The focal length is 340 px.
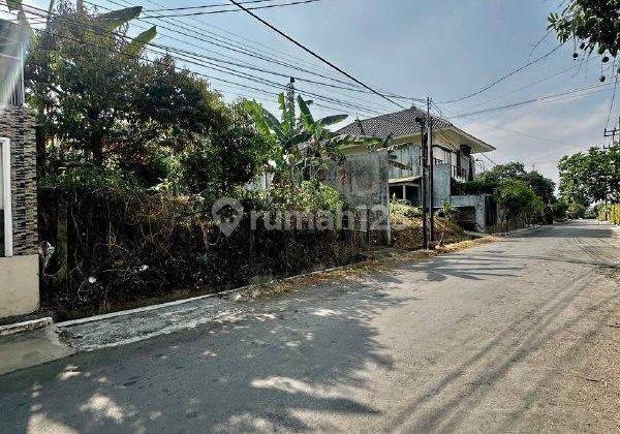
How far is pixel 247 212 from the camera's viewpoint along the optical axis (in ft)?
28.4

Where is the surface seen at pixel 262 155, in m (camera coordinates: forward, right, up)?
(10.40, -1.44, 1.88)

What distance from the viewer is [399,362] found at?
374cm

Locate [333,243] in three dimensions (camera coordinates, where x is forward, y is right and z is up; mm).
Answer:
(11148, 761, -863)

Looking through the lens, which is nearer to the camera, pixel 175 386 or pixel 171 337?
pixel 175 386

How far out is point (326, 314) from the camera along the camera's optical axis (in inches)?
227

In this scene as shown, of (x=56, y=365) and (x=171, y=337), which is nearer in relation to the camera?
(x=56, y=365)

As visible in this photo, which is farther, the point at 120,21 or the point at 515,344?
the point at 120,21

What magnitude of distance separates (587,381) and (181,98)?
9.79m

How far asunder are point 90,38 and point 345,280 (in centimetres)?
872

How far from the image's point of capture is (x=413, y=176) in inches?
1032

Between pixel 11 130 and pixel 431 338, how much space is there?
7.34 metres

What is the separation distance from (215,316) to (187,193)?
4.07 m

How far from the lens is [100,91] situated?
8.34m

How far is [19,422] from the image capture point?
2852 millimetres

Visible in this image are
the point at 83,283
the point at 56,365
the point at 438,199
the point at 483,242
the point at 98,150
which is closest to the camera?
the point at 56,365

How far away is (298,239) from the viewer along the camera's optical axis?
9.97 m

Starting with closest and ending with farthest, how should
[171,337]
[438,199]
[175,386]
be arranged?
[175,386], [171,337], [438,199]

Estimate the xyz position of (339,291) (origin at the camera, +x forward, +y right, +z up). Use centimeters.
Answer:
(759, 66, -167)

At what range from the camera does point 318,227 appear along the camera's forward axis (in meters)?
10.7

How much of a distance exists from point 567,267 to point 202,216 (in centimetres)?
1008

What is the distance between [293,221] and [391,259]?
14.2 feet

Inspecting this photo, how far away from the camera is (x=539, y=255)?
483 inches
